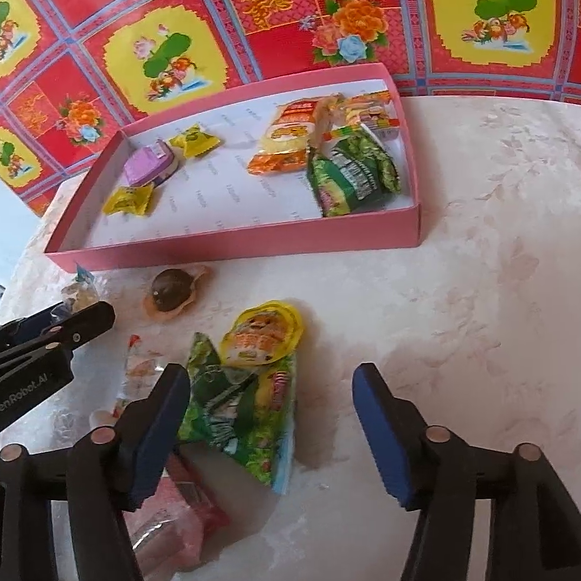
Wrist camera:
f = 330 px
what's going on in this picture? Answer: a robot gripper is over a pale table with wrapped snacks scattered on it, and behind them is a shallow pink box holding more snacks, in front of a colourful patterned cloth.
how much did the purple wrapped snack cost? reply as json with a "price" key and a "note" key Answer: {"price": null, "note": "can't tell the price from the photo"}
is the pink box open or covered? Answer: it's open, with no lid on top.
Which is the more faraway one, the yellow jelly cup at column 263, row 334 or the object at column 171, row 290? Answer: The object at column 171, row 290
